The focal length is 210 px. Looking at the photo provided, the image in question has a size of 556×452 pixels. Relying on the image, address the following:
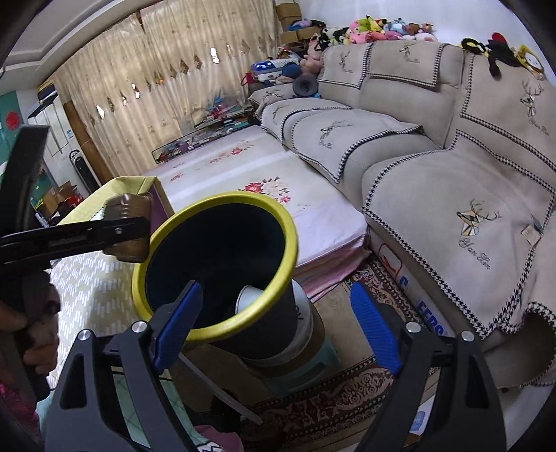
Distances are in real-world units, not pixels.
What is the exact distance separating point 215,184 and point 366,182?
3.335ft

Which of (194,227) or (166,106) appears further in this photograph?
(166,106)

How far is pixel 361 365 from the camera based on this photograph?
62.1cm

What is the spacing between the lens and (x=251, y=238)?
0.348 metres

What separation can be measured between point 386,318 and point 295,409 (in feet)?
2.549

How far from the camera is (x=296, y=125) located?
1.212 meters

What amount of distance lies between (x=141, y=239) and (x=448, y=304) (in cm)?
68.4

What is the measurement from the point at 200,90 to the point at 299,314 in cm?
280.3

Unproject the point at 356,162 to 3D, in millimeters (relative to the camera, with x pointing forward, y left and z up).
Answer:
(779, -317, 261)

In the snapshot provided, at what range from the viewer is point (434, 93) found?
710 mm

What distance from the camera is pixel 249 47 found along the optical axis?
6.379ft

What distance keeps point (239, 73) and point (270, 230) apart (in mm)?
2744

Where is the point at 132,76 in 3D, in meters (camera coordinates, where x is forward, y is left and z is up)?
(1.689, 1.790, 1.888)

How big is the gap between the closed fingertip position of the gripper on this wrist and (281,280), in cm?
7.2

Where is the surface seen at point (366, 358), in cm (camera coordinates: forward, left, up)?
(63.4, -33.3, -48.4)

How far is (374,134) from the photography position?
0.798 meters

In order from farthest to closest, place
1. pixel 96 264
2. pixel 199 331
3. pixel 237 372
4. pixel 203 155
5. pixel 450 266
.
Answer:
pixel 203 155, pixel 237 372, pixel 450 266, pixel 96 264, pixel 199 331

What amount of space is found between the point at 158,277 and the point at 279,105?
1635 millimetres

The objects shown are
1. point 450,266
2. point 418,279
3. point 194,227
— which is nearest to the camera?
point 194,227

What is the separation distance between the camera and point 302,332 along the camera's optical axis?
416 mm

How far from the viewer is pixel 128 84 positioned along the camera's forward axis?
1.729 metres

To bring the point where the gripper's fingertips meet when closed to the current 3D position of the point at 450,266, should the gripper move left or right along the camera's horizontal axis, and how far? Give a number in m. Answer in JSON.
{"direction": "right", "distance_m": 0.443}

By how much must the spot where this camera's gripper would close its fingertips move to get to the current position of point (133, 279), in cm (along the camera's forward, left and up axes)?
(10.9, 19.6, -3.3)

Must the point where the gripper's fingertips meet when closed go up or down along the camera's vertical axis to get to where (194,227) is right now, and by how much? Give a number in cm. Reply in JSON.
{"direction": "up", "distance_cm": 3.7}

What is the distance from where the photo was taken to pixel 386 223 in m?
0.632

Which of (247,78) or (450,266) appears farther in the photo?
(247,78)

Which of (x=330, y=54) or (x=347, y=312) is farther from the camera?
(x=330, y=54)
